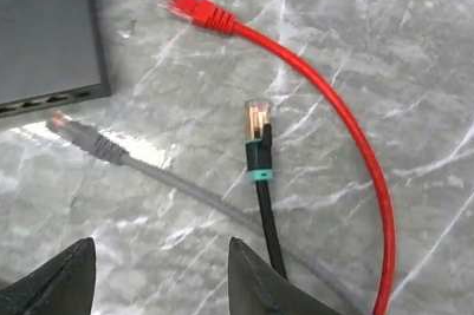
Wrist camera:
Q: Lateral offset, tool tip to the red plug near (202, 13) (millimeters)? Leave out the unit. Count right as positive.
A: 19
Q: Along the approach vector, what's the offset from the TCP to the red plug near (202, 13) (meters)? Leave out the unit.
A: 0.16
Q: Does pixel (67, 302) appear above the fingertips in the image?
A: no
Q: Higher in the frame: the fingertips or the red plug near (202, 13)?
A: the red plug near (202, 13)
